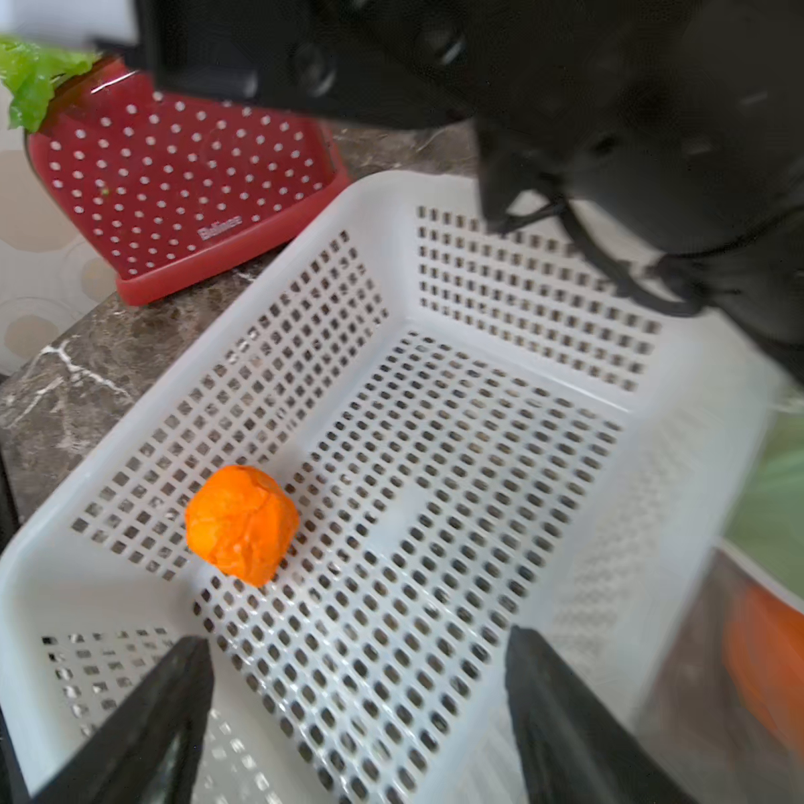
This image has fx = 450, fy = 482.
How far laterally do the gripper fingers have to travel to be aligned with the orange seen at column 241, row 514? A rough figure will do.

7 cm left.

Is the basket seen at column 504, row 433 less than 50 cm from where the fingers end? Reply YES or NO.

YES.

